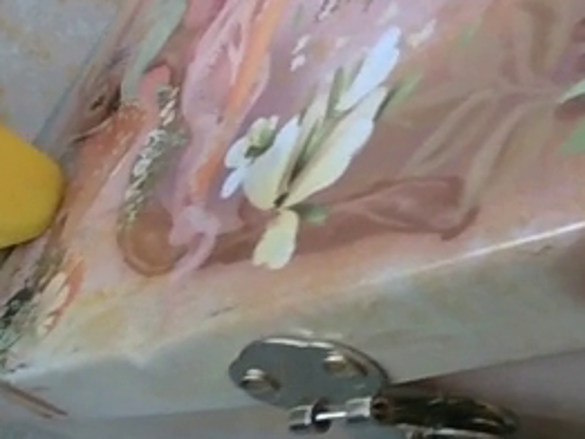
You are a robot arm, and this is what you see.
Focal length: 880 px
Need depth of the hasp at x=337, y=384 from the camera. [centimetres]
9.7 cm.
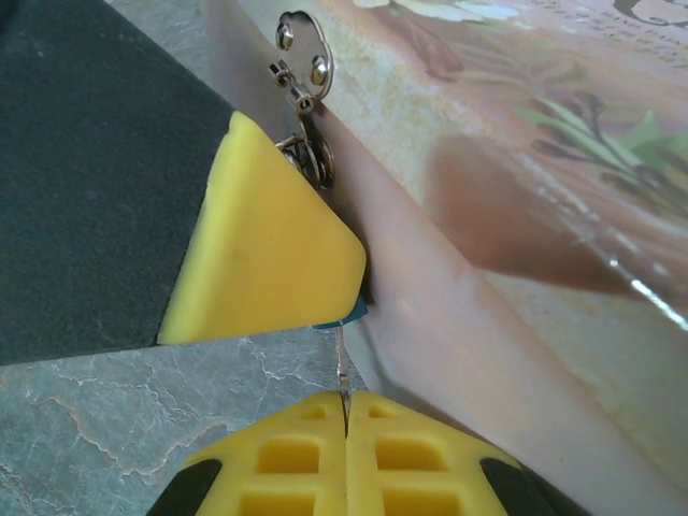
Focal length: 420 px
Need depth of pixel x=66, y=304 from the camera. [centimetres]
4.6 cm.
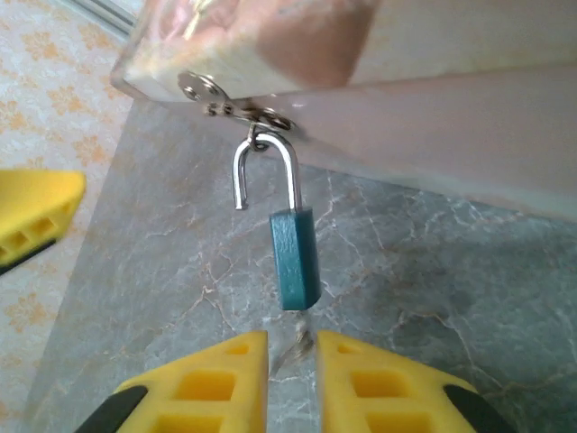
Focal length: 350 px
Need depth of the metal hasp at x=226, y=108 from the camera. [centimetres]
9.9 cm.
